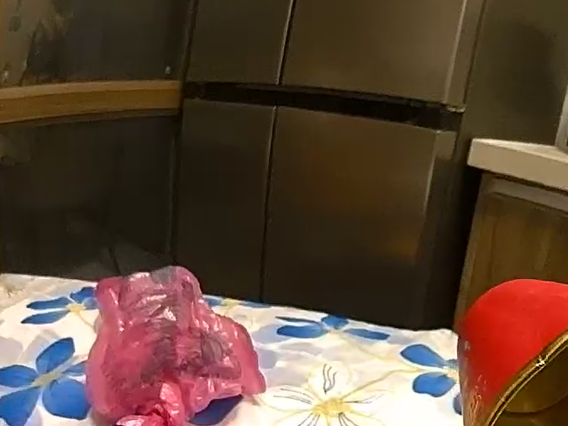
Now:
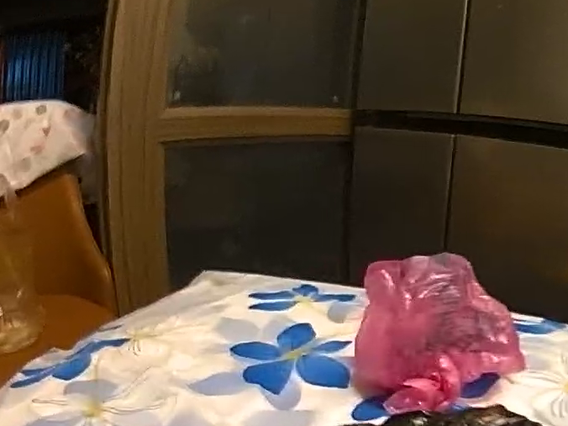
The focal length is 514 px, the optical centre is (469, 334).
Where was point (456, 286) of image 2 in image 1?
[173, 307]
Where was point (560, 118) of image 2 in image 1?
[382, 88]
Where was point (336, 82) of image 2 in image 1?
[170, 52]
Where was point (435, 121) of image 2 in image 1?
[258, 92]
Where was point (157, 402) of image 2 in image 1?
out of view
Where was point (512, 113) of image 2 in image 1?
[334, 83]
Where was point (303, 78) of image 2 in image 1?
[135, 49]
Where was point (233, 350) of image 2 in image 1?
out of view
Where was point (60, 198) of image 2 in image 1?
out of view
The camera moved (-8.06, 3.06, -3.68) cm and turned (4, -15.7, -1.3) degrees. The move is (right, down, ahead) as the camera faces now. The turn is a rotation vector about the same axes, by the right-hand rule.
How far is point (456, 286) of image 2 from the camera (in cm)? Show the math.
In image 1: (173, 307)
Lens distortion: too large to triangulate
Estimated depth: about 31.9 cm
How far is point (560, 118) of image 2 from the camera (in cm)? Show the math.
In image 1: (382, 88)
Lens distortion: too large to triangulate
Estimated depth: about 84.6 cm
